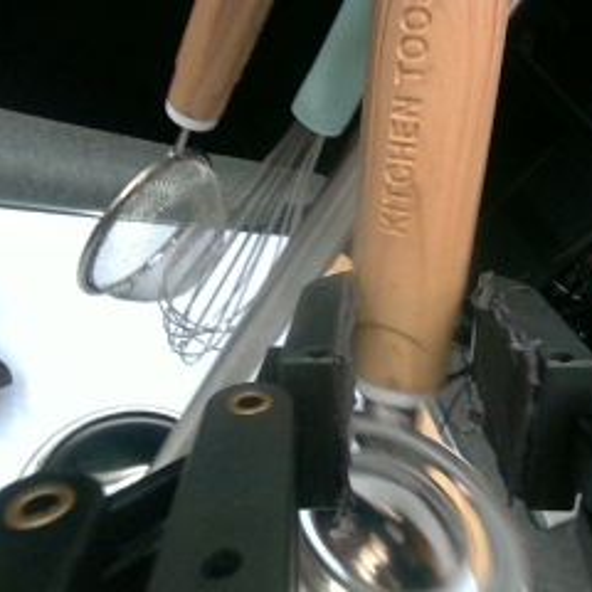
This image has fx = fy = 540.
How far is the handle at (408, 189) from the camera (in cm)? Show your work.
Physical span ≈ 2.1 cm
Opposite edges: (361, 183), (478, 199)
Span in pixels = √((478 - 361)² + (199 - 183)²) = 118 px
Depth = focal length × physical span / span in pixels = 540 × 2.1 / 118 = 9.6 cm
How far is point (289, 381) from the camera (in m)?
0.075
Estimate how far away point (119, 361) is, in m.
0.409
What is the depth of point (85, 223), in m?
0.474
